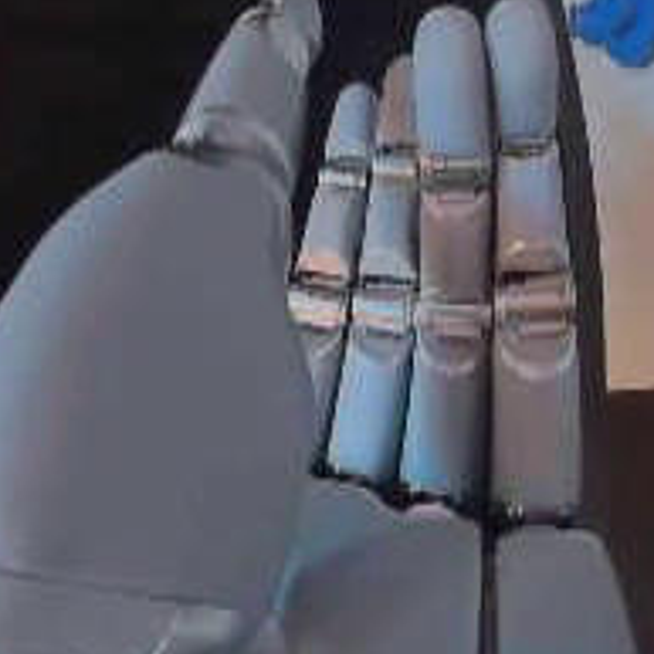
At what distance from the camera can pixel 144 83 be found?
24.44 inches

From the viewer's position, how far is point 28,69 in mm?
653

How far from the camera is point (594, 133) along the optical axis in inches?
10.21

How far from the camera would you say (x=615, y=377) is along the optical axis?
0.241 m

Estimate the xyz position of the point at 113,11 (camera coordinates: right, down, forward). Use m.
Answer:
(-0.364, -0.433, 0.648)

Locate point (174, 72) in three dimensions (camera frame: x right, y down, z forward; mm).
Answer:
(-227, -307, 617)

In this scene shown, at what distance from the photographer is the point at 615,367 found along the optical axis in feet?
0.793

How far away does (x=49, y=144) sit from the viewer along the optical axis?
62.7cm

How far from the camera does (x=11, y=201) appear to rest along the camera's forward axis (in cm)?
62.3

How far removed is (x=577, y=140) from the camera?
0.962 ft

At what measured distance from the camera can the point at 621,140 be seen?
0.741 feet

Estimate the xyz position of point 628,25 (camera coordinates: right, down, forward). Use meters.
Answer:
(0.155, -0.107, 0.182)
